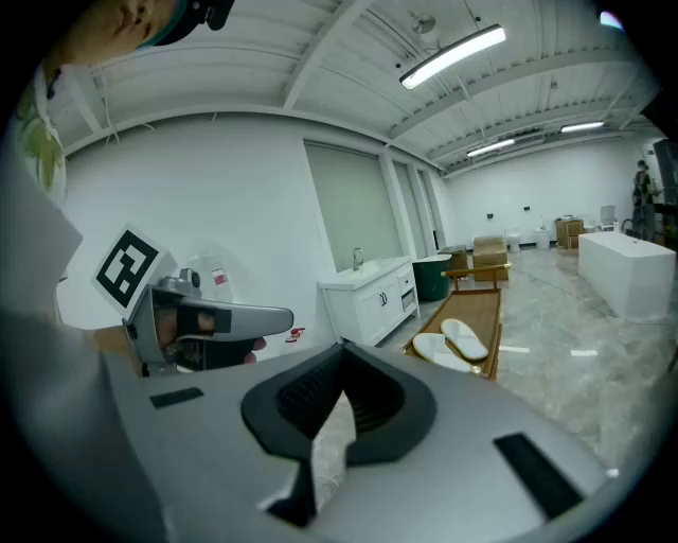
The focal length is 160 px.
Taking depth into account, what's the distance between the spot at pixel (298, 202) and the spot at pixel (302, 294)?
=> 92 cm
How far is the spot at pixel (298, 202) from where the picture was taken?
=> 151 cm
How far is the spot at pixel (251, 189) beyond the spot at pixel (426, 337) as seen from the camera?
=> 72 cm
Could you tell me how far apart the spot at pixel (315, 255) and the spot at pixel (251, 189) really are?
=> 87 cm
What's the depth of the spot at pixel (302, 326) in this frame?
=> 145 cm
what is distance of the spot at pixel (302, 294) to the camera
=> 148 cm
